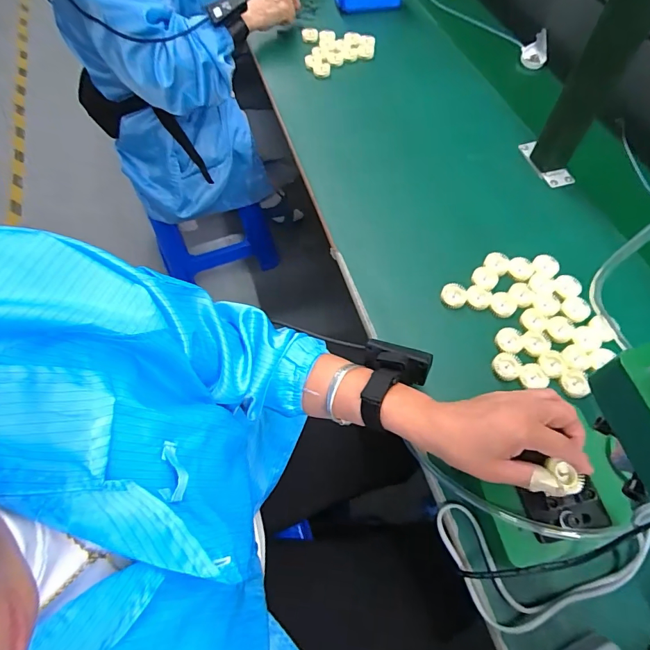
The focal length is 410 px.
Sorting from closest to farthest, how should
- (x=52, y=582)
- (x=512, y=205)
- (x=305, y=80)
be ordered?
1. (x=52, y=582)
2. (x=512, y=205)
3. (x=305, y=80)

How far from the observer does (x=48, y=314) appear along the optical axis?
22.8 cm

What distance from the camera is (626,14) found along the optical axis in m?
0.474

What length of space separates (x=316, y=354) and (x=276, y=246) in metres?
1.051

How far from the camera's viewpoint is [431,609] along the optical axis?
0.542m

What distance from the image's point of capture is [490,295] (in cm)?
52.8

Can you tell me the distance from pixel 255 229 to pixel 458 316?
3.328 feet

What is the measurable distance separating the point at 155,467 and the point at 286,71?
2.568ft

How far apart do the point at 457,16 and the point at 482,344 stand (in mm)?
779

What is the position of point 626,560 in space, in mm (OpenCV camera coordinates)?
(288, 224, 395)

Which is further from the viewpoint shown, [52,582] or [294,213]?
[294,213]

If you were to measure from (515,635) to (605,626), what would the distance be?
0.270 feet

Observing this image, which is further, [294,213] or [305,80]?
[294,213]

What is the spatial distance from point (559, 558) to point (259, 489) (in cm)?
34.5

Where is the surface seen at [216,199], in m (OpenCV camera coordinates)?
(-0.288, -0.332, 1.097)

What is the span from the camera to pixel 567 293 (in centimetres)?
52.7

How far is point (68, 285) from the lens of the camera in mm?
250

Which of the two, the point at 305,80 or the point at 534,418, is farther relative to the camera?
the point at 305,80

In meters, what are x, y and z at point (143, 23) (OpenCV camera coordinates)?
(-0.294, -0.487, 0.669)

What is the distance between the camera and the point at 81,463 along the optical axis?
21.5cm

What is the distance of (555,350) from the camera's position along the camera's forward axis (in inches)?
19.39

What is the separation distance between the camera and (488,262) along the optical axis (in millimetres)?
551

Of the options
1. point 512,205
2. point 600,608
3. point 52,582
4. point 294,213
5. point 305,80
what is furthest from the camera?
point 294,213
